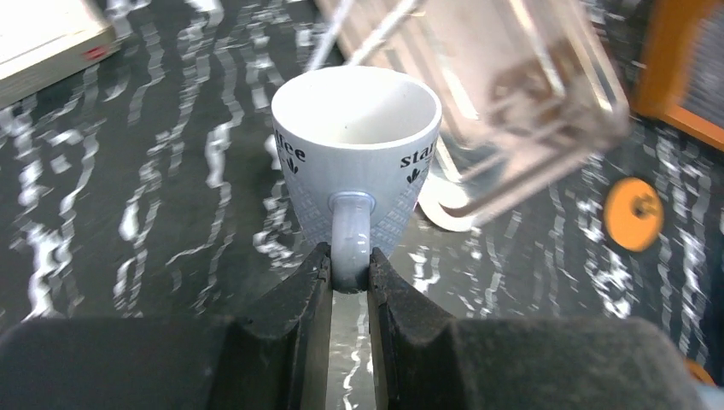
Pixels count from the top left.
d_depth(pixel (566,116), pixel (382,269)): 25.9 cm
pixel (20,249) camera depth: 26.2 cm
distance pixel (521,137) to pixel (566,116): 6.0 cm
